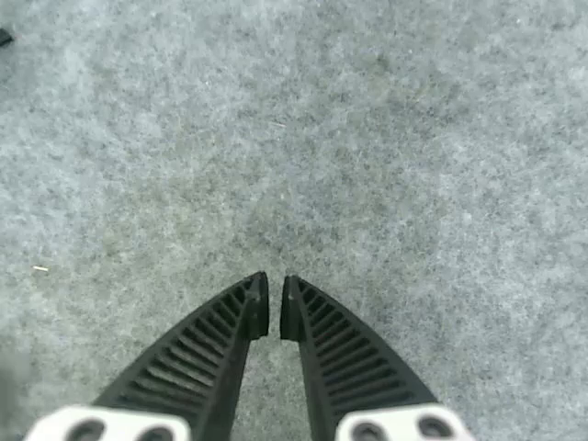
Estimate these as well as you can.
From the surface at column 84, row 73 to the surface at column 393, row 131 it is 0.10 m.
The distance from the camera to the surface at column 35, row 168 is 0.13 m.
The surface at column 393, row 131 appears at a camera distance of 0.14 m.
